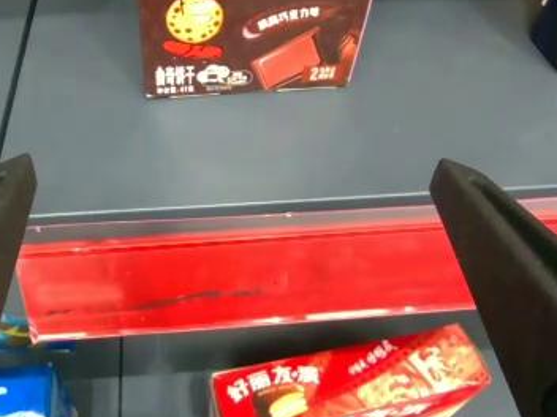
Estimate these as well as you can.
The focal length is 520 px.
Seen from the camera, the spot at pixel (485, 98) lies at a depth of 0.23 m.
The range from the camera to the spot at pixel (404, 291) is 0.21 m.
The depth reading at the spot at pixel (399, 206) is 0.19 m.
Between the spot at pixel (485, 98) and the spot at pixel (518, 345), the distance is 0.16 m.
